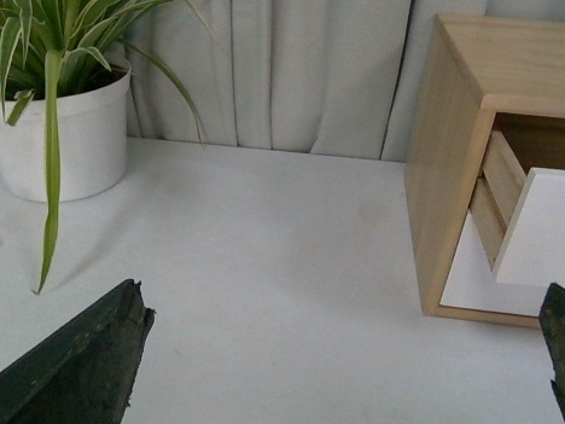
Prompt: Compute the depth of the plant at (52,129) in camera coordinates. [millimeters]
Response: It's 402 mm away.

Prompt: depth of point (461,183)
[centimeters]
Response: Estimated at 34.9 cm.

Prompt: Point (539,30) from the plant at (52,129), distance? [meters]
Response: Estimated: 0.477 m.

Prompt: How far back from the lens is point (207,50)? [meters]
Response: The camera is 0.599 m from point (207,50).

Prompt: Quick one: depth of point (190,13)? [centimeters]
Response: It's roughly 57.3 cm from the lens.

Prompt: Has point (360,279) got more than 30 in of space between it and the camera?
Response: no

